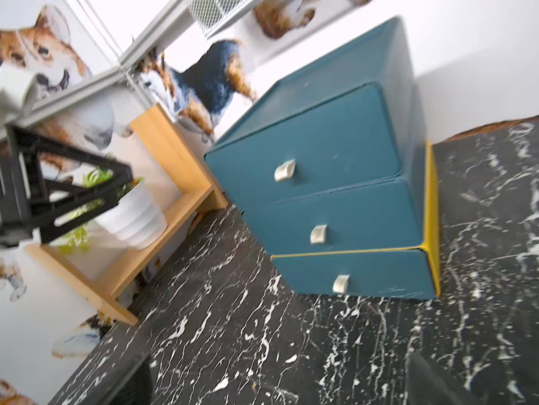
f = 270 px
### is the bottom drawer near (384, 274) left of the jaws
no

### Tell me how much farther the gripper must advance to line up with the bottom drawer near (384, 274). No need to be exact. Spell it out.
seventeen centimetres

